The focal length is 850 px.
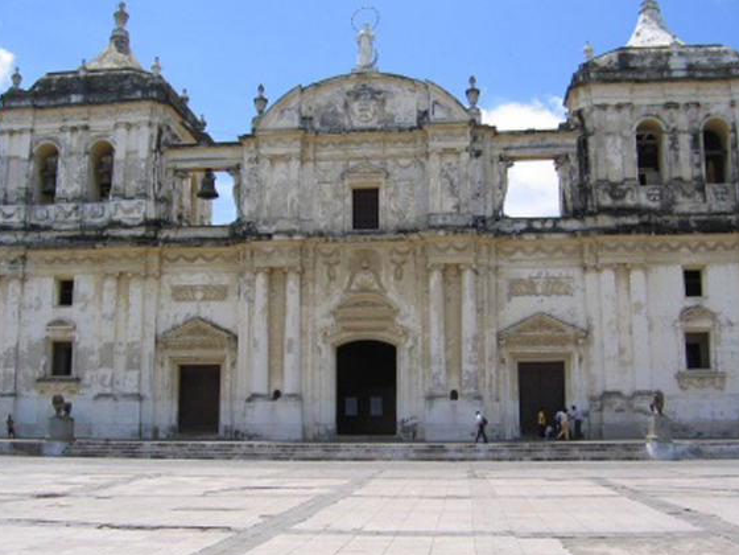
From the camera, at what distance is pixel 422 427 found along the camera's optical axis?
1087 inches

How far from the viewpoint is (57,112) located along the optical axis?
3176 centimetres

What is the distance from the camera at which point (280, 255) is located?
28.8 m

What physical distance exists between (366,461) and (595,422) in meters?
8.23

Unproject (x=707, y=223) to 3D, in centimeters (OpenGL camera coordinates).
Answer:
(1121, 177, -2823)

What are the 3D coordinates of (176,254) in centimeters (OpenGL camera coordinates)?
(-682, 81, -3001)

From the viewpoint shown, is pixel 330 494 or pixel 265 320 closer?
pixel 330 494

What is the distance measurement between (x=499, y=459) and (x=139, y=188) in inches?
629

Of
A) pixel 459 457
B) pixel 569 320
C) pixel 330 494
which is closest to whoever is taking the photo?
pixel 330 494

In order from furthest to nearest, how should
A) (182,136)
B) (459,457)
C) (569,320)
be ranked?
(182,136), (569,320), (459,457)

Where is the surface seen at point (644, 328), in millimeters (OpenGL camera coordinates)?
(8927, -1648, -27658)

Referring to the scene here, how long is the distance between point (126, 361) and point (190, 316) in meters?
2.66

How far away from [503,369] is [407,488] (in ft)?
42.0

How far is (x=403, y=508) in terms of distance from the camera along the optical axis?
1294 centimetres

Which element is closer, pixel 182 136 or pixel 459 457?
pixel 459 457

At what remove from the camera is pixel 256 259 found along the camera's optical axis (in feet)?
94.7

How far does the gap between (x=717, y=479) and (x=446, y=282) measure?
496 inches

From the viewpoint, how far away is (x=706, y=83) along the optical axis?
1165 inches

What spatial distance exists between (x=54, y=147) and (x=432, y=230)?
14.9 meters

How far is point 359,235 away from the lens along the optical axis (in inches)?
1132

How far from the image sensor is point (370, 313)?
1127 inches

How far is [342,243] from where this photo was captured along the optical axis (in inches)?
1139
